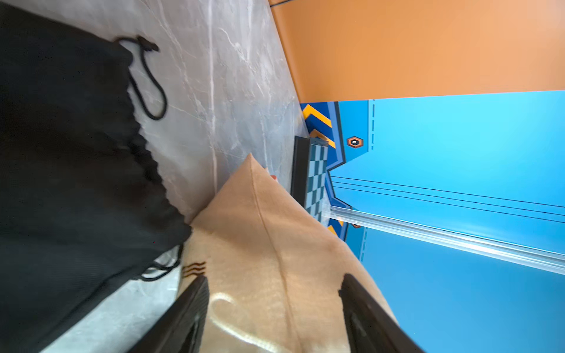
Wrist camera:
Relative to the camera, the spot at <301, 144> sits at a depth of 0.455 m.
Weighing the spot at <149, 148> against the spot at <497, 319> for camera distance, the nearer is the spot at <149, 148>.
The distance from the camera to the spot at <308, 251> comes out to 0.164 m.
